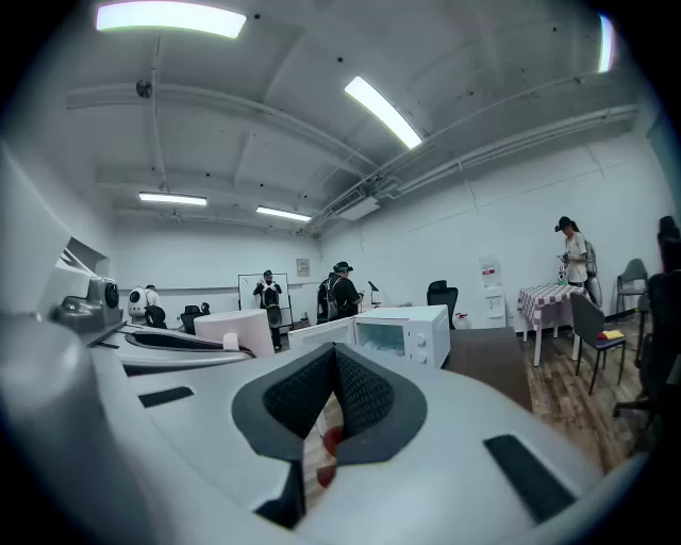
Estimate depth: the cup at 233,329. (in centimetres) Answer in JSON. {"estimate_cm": 13.2}
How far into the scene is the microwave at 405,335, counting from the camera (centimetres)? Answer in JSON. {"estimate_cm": 63.3}
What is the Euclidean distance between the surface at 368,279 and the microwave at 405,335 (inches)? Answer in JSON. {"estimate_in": 127.2}
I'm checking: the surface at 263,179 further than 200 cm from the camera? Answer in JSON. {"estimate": true}
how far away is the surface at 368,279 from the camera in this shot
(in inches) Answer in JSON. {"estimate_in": 151.0}
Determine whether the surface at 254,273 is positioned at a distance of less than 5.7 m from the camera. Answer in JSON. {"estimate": true}
